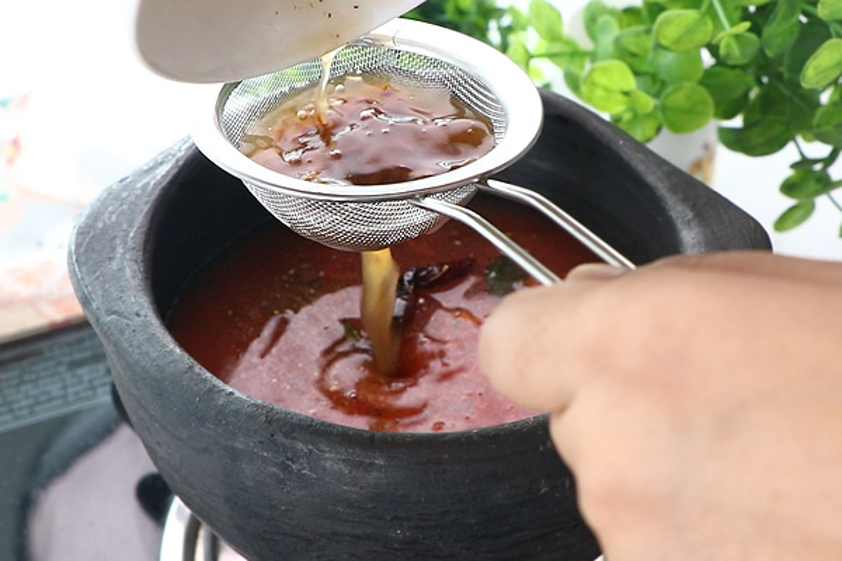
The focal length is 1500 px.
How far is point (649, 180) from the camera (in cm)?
56.8
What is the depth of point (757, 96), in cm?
64.3
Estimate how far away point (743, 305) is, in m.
0.337
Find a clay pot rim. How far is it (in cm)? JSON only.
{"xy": [153, 328], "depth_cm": 50.0}
